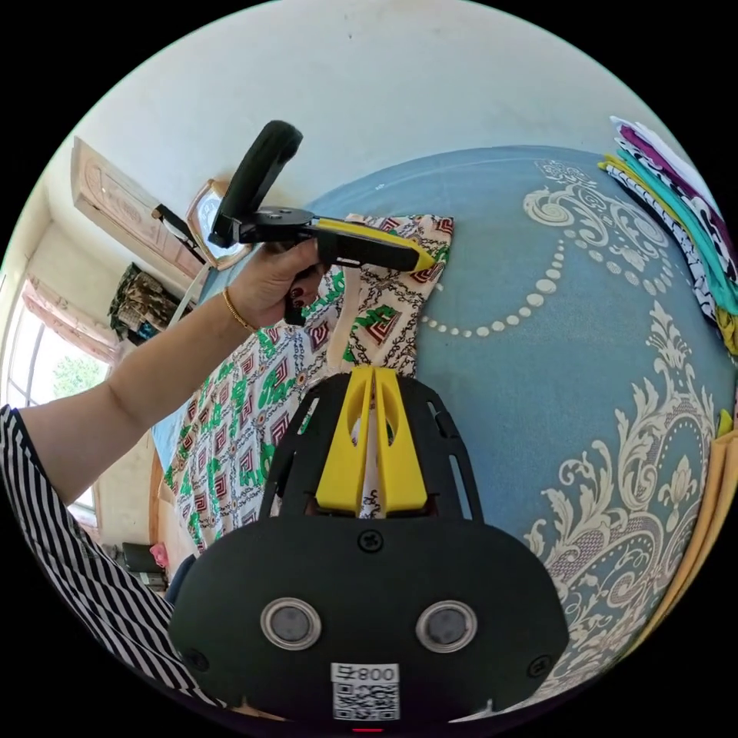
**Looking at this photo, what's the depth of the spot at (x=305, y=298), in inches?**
8 inches

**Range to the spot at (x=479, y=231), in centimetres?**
24 centimetres

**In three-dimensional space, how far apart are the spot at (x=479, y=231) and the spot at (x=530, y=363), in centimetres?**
21 centimetres

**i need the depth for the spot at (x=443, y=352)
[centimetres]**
21 centimetres

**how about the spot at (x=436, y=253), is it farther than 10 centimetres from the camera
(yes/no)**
yes

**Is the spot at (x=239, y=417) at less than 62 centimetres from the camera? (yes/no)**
yes

